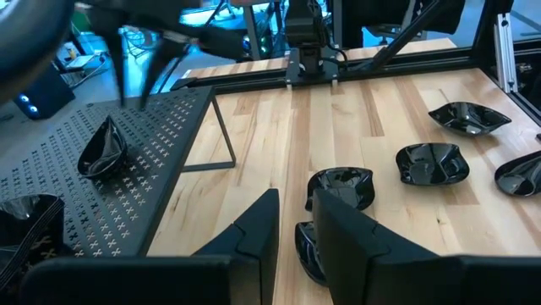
Q: Find which of point (294, 258) and point (351, 140) lies farther from the camera.
A: point (351, 140)
Q: Find which of point (346, 80) and point (188, 80) lies farther from the camera.
A: point (188, 80)
Q: Find which of point (320, 134) and point (99, 244) lies farther from the camera.
A: point (320, 134)
Q: Point (105, 173) is how far from the camera?
A: 271 millimetres
Q: What is the distance between point (105, 173) and point (351, 140), measured point to point?
A: 378 millimetres
